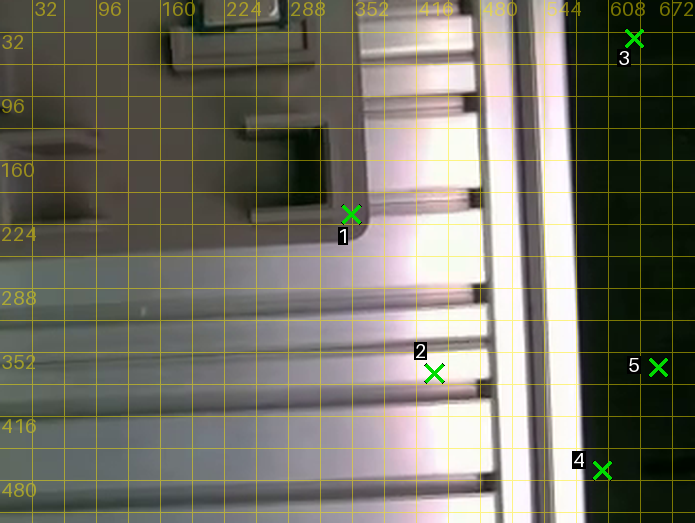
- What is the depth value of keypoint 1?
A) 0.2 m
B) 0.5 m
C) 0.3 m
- C
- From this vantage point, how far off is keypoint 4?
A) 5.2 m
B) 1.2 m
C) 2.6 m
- B
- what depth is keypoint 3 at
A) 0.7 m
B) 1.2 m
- B
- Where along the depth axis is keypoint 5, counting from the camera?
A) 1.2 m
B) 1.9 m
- A
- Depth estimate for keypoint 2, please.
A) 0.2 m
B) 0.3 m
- B
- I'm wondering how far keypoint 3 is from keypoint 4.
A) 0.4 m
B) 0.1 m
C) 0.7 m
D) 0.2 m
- C
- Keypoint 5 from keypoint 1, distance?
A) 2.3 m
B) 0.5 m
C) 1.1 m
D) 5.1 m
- C
